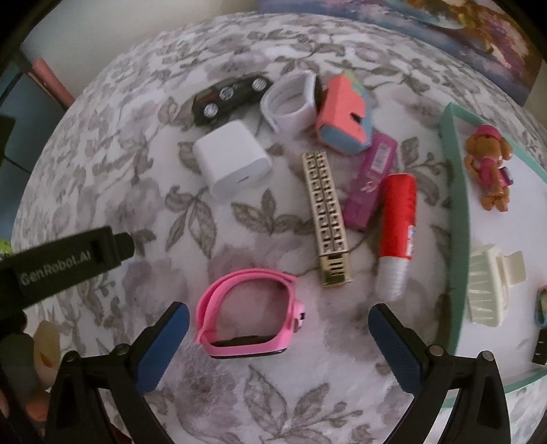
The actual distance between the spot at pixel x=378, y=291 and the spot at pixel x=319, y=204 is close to 59 mm.
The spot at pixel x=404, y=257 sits 99 mm from the camera.
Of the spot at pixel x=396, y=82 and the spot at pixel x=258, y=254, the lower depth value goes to the spot at pixel x=258, y=254.
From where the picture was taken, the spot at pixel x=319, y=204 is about 114 mm away.
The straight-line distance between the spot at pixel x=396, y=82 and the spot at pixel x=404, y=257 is 190 mm.
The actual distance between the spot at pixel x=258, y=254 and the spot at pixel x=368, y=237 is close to 69 mm.
